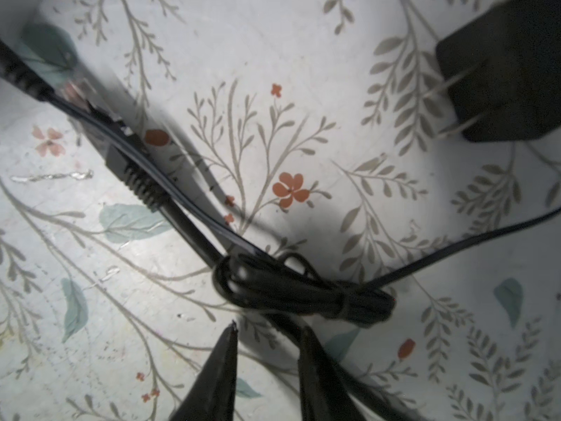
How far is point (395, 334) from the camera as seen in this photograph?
10.7 centimetres

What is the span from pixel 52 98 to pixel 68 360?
100 millimetres

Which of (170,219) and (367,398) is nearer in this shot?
(170,219)

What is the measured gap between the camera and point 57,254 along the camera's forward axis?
3.43 inches

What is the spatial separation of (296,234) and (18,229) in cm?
10.5

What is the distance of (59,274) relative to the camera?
8.9cm

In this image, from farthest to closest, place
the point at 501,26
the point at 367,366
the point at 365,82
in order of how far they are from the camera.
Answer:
the point at 367,366
the point at 365,82
the point at 501,26

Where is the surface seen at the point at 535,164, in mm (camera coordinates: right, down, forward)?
(97, -17, 95)

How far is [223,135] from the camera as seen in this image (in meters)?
0.083

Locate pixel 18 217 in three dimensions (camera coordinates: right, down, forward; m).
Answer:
(-0.098, 0.002, 0.083)

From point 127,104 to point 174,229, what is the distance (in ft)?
0.143

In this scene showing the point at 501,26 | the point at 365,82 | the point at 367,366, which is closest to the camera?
the point at 501,26

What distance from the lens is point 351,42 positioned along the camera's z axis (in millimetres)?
80

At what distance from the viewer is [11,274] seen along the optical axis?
8.7 cm

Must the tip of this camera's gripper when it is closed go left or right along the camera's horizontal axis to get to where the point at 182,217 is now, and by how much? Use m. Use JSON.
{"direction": "left", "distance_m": 0.029}

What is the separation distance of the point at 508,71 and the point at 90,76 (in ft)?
0.409

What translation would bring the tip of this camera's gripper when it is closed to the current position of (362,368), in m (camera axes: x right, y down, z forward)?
(0.043, 0.018, 0.015)

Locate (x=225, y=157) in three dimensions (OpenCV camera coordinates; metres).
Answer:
(-0.020, -0.018, 0.085)

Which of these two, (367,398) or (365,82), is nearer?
(365,82)

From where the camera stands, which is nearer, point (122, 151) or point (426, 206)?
point (122, 151)

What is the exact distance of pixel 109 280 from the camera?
0.299ft

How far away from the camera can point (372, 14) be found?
0.258 feet

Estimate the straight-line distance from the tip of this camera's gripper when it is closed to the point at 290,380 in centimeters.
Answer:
2.8

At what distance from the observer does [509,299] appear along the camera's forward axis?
0.353 ft

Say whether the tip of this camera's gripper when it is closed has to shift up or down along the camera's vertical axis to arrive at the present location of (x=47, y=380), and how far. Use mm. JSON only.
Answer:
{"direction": "down", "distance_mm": 21}

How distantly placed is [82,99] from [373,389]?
16.0cm

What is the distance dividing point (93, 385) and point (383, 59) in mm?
170
